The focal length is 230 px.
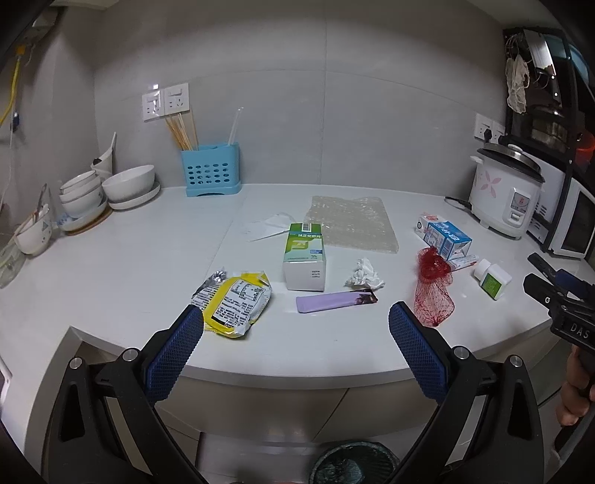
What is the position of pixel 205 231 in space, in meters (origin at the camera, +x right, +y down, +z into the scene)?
(-0.179, -0.027, 0.429)

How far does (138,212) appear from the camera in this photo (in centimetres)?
50.7

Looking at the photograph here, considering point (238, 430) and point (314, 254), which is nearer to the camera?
point (314, 254)

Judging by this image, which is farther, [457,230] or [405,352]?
[457,230]

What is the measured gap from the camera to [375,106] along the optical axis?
519mm

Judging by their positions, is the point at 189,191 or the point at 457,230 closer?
the point at 457,230

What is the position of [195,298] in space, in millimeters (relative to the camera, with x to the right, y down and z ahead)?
(-120, 64, 251)

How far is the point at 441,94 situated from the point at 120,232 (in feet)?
3.11

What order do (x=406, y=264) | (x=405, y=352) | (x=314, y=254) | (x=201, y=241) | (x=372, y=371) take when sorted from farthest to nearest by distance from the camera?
(x=201, y=241)
(x=406, y=264)
(x=314, y=254)
(x=372, y=371)
(x=405, y=352)

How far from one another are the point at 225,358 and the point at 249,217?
0.32m

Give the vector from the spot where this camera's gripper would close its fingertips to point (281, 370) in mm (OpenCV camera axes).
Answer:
(-14, 89, 72)

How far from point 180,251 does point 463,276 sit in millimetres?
497

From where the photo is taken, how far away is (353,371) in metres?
0.20

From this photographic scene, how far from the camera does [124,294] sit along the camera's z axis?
0.882ft

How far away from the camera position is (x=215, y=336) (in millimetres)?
231

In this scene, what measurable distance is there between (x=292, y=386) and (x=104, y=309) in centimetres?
28.4

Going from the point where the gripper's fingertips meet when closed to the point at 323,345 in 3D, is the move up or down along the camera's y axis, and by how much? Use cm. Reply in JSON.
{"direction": "down", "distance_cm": 7.3}

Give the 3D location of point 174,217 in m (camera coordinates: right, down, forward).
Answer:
(-0.279, -0.062, 0.477)

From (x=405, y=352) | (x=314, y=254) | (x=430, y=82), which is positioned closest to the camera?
(x=405, y=352)

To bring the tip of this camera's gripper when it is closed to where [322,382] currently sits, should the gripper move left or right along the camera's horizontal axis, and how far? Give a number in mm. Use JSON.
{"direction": "right", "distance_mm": 28}

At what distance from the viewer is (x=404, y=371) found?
20.0 centimetres

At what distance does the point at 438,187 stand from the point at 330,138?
398 mm

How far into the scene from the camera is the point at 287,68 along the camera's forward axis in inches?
18.47

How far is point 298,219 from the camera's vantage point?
1.542ft

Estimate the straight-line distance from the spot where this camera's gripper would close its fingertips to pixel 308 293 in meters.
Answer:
0.17

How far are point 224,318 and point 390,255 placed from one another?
28.0 cm

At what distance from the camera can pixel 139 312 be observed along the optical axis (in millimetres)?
245
